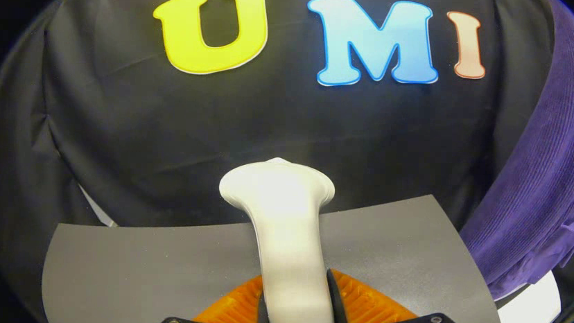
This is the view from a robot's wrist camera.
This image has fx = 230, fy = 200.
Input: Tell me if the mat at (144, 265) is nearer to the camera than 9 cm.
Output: no
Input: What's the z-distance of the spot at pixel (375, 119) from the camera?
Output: about 61.0 cm
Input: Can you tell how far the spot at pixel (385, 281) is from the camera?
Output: about 14.4 cm
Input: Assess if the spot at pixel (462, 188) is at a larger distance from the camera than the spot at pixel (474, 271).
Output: yes
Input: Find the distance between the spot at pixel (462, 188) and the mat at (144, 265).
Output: about 113.1 cm
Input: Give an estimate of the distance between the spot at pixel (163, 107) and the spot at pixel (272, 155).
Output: about 34.8 cm
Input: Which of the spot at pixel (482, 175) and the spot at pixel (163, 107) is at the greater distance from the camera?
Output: the spot at pixel (482, 175)
